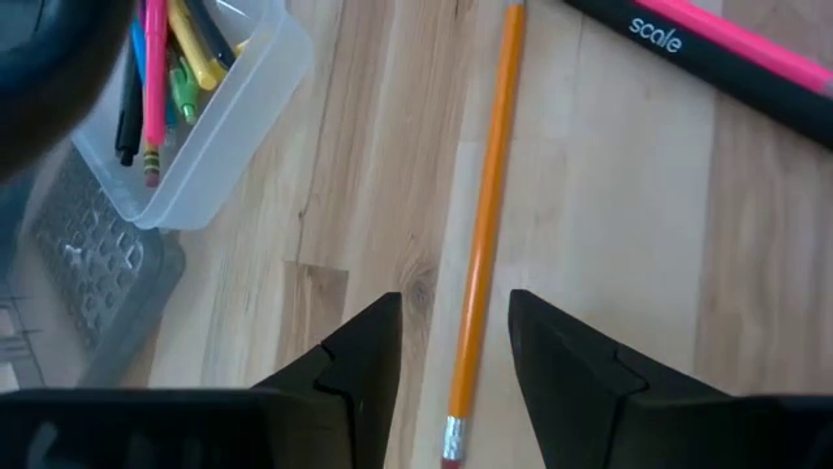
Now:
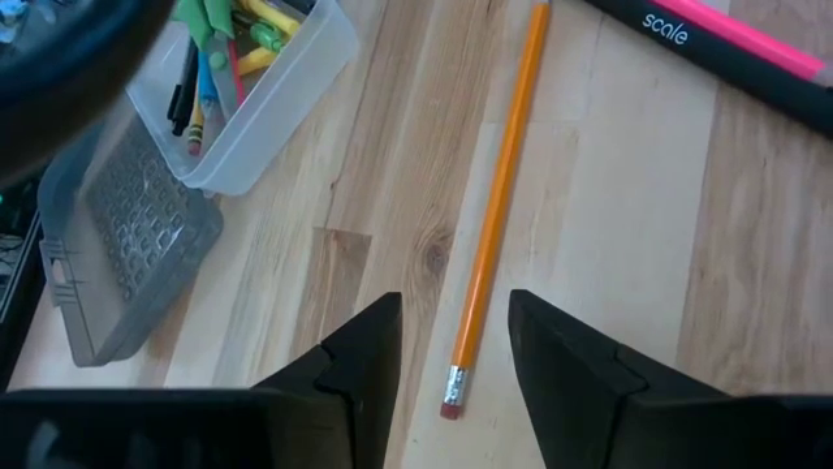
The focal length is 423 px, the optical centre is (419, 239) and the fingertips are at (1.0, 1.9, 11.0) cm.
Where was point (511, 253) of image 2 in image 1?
[503, 280]
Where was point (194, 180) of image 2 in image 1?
[148, 218]
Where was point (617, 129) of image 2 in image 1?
[608, 147]
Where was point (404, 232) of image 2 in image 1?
[383, 266]
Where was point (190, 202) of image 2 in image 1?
[146, 239]
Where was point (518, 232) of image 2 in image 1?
[508, 260]
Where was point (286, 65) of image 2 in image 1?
[240, 82]
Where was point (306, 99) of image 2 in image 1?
[263, 119]
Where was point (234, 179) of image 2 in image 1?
[193, 212]
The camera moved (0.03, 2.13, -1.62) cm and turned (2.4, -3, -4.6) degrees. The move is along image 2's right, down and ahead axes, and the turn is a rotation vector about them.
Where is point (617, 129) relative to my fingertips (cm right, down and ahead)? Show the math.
Match in image 1: (608, 147)
Lens distortion: small
Corrected for the turn = (608, 147) rotated by (-2.4, 3, 4.6) degrees = (640, 180)
Shift in y = 180 - 129 = 51 px
Pixels from centre = 180 - 239 = -59 px
Depth = (focal length · move down - pixels from centre · move ahead) / shift = (423 · 2.13 - (-59) · (-1.62)) / 51 = (900.99 - 95.58) / 51 = 805.41 / 51 = 15.8 cm
Right of the camera = (x - centre x) · depth / focal length = (617 - 419) · 15.8 / 423 = 7.4 cm
Down from the camera = (y - centre y) · depth / focal length = (129 - 239) · 15.8 / 423 = -4.1 cm
Offset = (right, down, depth) - fingertips = (7.4, -4.1, 15.8) - (1.0, 1.9, 11.0) = (6.4, -6.0, 4.8) cm
Between the fingers? no
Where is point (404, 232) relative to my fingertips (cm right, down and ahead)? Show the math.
Match in image 1: (383, 266)
Lens distortion: small
Corrected for the turn = (383, 266) rotated by (-2.4, 3, 4.6) degrees = (402, 282)
Shift in y = 282 - 232 = 50 px
Pixels from centre = 282 - 239 = 43 px
Depth = (focal length · move down - pixels from centre · move ahead) / shift = (423 · 2.13 - 43 · (-1.62)) / 50 = (900.99 - (-69.66)) / 50 = 970.65 / 50 = 19.4 cm
Right of the camera = (x - centre x) · depth / focal length = (404 - 419) · 19.4 / 423 = -0.7 cm
Down from the camera = (y - centre y) · depth / focal length = (232 - 239) · 19.4 / 423 = -0.3 cm
Offset = (right, down, depth) - fingertips = (-0.7, -0.3, 19.4) - (1.0, 1.9, 11.0) = (-1.7, -2.2, 8.4) cm
Between the fingers? no
